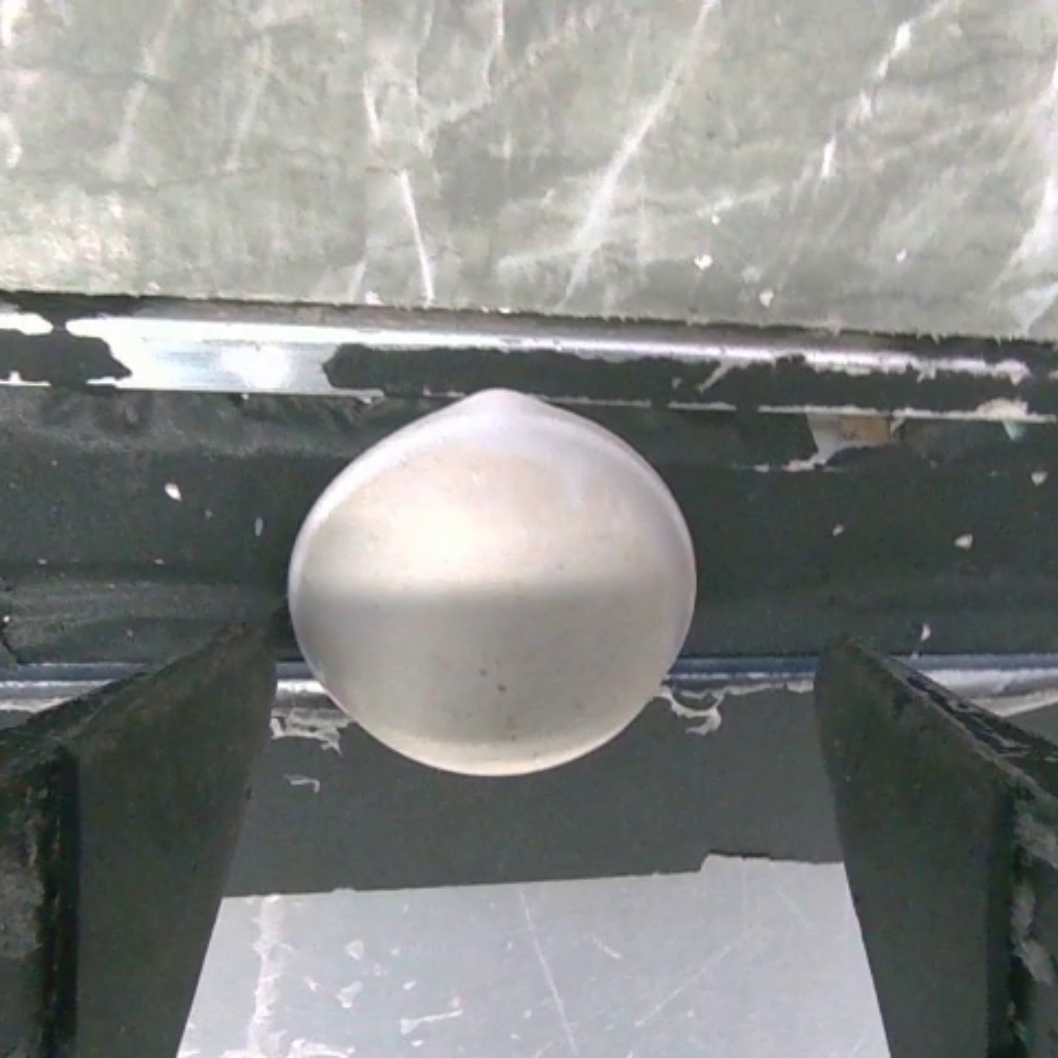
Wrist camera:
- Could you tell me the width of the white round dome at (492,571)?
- 5.8 cm
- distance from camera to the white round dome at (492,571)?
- 13.3 cm
